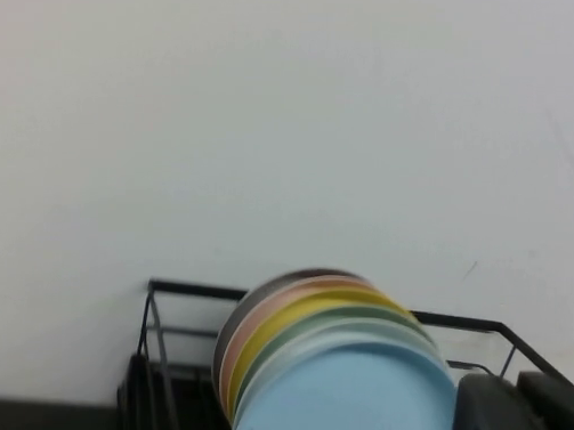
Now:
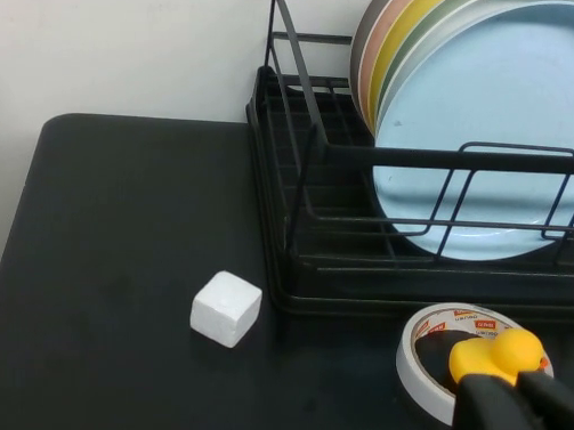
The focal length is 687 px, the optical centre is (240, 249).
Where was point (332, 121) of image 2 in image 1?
[197, 410]
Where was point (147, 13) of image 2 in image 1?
[31, 302]
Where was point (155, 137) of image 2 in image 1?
[23, 420]
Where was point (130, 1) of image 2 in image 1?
[16, 292]
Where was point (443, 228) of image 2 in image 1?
out of view
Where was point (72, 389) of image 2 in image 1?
out of view
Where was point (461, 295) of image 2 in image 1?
out of view
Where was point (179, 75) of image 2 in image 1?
[55, 358]
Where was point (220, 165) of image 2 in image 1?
out of view
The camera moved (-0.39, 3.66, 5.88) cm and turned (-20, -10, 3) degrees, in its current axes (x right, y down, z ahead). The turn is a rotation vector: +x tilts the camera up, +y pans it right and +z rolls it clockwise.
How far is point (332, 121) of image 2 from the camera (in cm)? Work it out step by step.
In image 1: (197, 410)
Lens distortion: small
Without the rotation = (197, 410) rotated by (20, 10, -3) degrees = (320, 165)
Parallax in y = 165 - 121 = 44 px
Pixels from centre = 165 - 249 = -84 px
Depth = (focal length × move down - pixels from centre × move ahead) / parallax = (687 × 3.66 - (-84) × 5.88) / 44 = (2514.42 - (-493.92)) / 44 = 3008.34 / 44 = 68.4 cm
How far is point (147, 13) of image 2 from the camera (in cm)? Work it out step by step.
In image 1: (31, 302)
Lens distortion: small
Without the rotation = (31, 302) rotated by (20, 10, -3) degrees = (150, 67)
Parallax in y = 67 - 13 = 54 px
Pixels from centre = 67 - 249 = -182 px
Depth = (focal length × move down - pixels from centre × move ahead) / parallax = (687 × 3.66 - (-182) × 5.88) / 54 = (2514.42 - (-1070.16)) / 54 = 3584.58 / 54 = 66.4 cm
